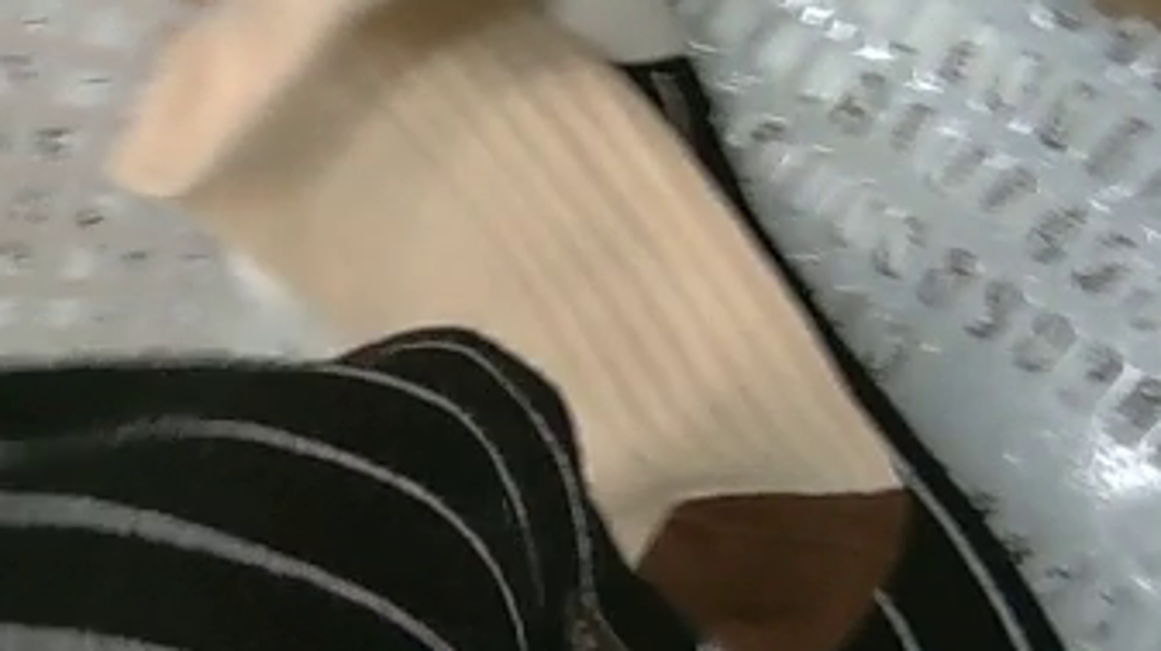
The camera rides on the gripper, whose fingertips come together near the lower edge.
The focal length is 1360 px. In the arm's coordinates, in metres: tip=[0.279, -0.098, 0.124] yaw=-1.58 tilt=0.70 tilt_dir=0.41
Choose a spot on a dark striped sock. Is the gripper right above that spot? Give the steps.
Dark striped sock: at (80, 525)
Where the gripper would land: (644, 458)
Offset right in the picture ≈ -0.014 m
Offset up in the picture ≈ 0.025 m, after correcting for the viewing angle (in raw pixels, the point is below the landing spot)
Picture right, in the arm's axes = (cos(yaw), sin(yaw)) = (cos(-1.58), sin(-1.58)) = (-0.009, -1.000)
Picture up, in the arm's axes = (-sin(yaw), cos(yaw)) = (1.000, -0.009)
Move = offset right × picture right + offset up × picture up = -0.014 × (-0.009, -1.000) + 0.025 × (1.000, -0.009) = (0.025, 0.014) m
Target = tip + move = (0.279, -0.098) + (0.025, 0.014) = (0.304, -0.084) m
Distance to move = √(0.025² + 0.014²) = 0.029 m
Lined up (within 0.02 m)? 0.029 ≥ 0.02, so no
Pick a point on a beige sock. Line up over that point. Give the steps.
Beige sock: at (525, 273)
Where the gripper would land: (644, 458)
Offset right in the picture ≈ -0.020 m
Offset up in the picture ≈ 0.030 m
Picture right, in the arm's axes = (cos(yaw), sin(yaw)) = (cos(-1.58), sin(-1.58)) = (-0.009, -1.000)
Picture up, in the arm's axes = (-sin(yaw), cos(yaw)) = (1.000, -0.009)
Move = offset right × picture right + offset up × picture up = -0.020 × (-0.009, -1.000) + 0.030 × (1.000, -0.009) = (0.030, 0.020) m
Target = tip + move = (0.279, -0.098) + (0.030, 0.020) = (0.309, -0.078) m
Distance to move = √(0.030² + 0.020²) = 0.036 m
Lined up already (within 0.02 m)? 0.036 ≥ 0.02, so no
